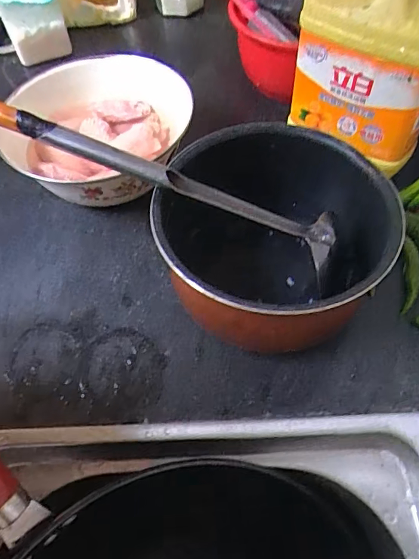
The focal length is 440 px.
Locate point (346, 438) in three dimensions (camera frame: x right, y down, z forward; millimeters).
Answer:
(115, 134, 369)

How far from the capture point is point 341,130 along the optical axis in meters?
0.476

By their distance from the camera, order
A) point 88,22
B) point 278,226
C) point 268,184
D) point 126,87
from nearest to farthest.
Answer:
point 278,226 → point 268,184 → point 126,87 → point 88,22

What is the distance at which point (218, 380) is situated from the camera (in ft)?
1.312

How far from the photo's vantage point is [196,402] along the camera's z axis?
391mm

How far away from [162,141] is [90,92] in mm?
117

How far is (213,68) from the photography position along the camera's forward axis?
69.0cm

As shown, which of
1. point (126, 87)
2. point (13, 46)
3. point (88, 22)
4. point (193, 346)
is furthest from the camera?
point (88, 22)

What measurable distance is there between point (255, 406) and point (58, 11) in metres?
0.649

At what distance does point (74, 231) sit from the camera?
0.506 m

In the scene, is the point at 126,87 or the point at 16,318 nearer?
the point at 16,318

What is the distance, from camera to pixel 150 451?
0.373m

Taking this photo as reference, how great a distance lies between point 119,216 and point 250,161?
0.167 metres

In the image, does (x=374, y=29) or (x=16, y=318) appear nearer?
(x=374, y=29)

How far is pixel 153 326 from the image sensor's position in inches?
17.10

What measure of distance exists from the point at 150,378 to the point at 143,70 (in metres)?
0.365

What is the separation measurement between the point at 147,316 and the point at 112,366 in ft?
0.196

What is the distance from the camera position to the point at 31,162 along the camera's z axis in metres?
0.523

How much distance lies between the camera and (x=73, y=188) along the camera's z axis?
452mm

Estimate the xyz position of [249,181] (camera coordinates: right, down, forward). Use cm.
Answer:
(4.3, -10.5, 46.9)

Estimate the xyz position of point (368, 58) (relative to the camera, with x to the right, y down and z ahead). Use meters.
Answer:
(0.147, -0.204, 0.404)

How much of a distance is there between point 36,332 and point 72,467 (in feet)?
0.433
